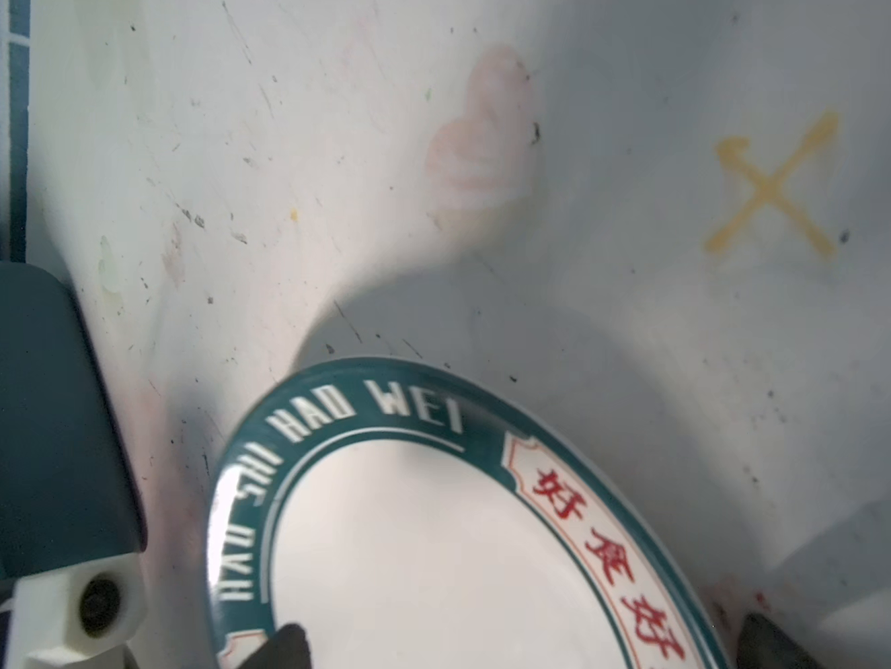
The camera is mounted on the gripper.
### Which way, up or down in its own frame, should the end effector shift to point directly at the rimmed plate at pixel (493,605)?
Down.

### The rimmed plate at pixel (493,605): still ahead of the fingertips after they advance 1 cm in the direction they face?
Yes.

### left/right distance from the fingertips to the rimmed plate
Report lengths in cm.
Left: 0.6 cm.

